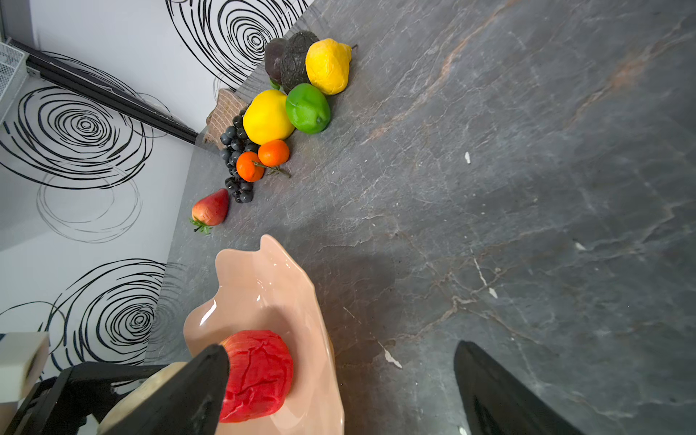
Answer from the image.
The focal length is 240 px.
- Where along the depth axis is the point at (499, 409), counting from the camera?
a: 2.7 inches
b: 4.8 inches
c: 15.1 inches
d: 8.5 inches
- a
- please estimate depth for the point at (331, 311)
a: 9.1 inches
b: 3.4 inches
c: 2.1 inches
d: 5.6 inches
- a
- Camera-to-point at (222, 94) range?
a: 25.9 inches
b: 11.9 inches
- a
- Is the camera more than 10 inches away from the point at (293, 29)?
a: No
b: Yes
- b
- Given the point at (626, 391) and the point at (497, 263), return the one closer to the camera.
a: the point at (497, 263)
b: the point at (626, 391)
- b
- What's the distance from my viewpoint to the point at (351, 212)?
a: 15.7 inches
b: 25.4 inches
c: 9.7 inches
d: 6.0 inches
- c
